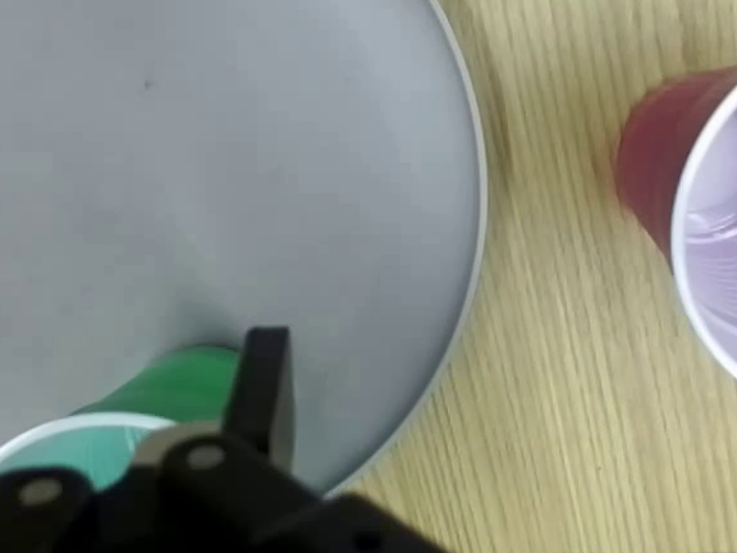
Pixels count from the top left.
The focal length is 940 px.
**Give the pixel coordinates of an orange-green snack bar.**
Orange-green snack bar not visible

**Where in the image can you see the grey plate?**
<91, 99>

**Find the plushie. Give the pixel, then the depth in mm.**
Not visible

